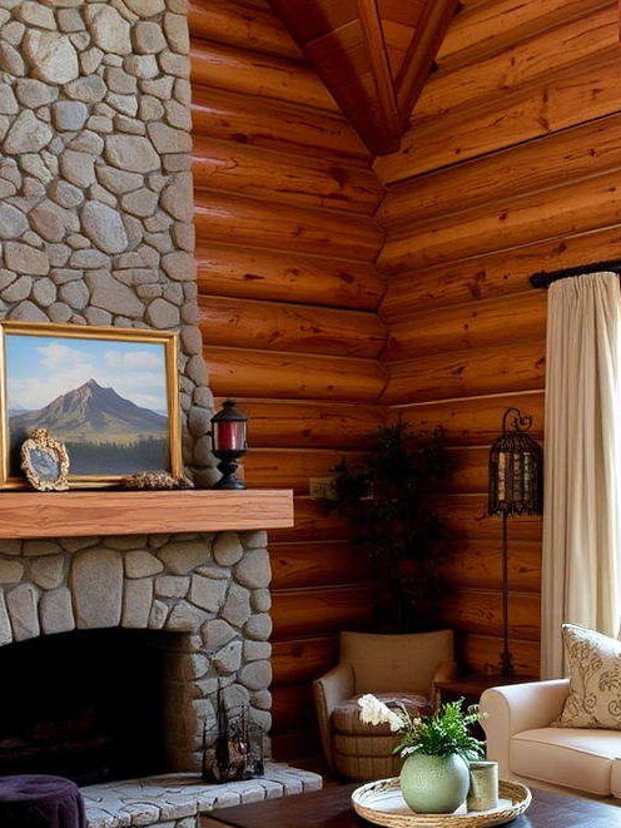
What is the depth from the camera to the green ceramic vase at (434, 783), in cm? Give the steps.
Edge pixels: (399, 783), (469, 783)
Actual size parallel to the image plane ≈ 20.5 cm
Apparent size = 469 - 399 = 70 px
Focal length ≈ 1280 px
Distance = focal length · actual size / apparent size = 1280 · 20.5 / 70 = 374.9 cm
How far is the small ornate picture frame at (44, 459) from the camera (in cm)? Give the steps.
Edge pixels: (44, 427), (44, 491)
Actual size parallel to the image plane ≈ 27.7 cm
Apparent size = 491 - 427 = 64 px
Distance = focal length · actual size / apparent size = 1280 · 27.7 / 64 = 554.0 cm
